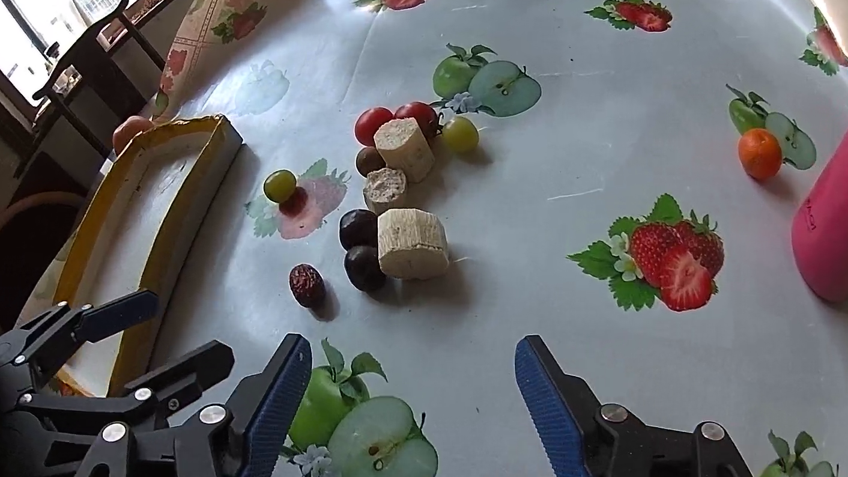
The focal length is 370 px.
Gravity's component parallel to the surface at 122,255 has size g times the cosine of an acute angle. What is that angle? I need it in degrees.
86
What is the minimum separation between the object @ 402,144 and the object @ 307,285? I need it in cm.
8.3
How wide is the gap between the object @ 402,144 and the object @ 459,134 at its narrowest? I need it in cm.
1.2
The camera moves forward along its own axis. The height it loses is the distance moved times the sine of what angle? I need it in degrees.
54
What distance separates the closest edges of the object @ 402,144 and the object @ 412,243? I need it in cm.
4.9
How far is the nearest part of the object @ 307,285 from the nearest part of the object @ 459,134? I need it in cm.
12.1
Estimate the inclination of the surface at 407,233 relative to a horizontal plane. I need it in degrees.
10
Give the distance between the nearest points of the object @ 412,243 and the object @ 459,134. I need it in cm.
6.9
